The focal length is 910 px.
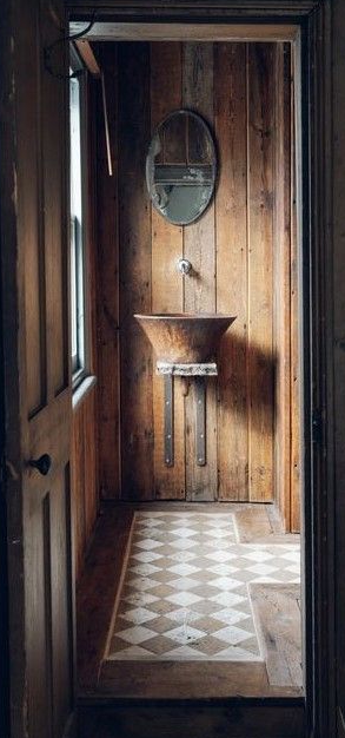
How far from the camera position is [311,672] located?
260 centimetres

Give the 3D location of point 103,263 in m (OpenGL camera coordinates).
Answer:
(-0.40, 0.60, -5.19)

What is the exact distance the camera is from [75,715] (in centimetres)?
263

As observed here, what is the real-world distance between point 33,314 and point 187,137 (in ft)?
10.8

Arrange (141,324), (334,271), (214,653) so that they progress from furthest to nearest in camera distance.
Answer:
(141,324), (214,653), (334,271)

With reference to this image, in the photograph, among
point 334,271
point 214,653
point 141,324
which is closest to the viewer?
point 334,271

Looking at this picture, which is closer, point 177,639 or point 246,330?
point 177,639

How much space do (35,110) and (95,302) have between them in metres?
3.09

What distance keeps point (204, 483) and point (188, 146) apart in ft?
6.30

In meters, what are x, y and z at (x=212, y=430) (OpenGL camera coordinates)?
(0.23, -0.35, -5.26)

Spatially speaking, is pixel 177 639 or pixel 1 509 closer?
pixel 1 509

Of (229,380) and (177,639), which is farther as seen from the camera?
(229,380)

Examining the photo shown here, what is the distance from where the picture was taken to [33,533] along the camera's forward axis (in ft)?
6.60

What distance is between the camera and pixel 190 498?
209 inches

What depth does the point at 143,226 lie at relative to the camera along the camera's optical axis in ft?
17.0

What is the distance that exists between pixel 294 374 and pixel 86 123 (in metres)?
1.68

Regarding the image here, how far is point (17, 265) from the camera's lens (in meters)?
1.83

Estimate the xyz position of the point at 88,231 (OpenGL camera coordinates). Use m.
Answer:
(-0.44, 0.72, -4.80)

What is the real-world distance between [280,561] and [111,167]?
2.35 meters

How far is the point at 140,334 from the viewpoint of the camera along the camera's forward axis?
5.25 metres

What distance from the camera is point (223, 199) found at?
5139 millimetres

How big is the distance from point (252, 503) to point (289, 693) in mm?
2556

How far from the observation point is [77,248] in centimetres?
455
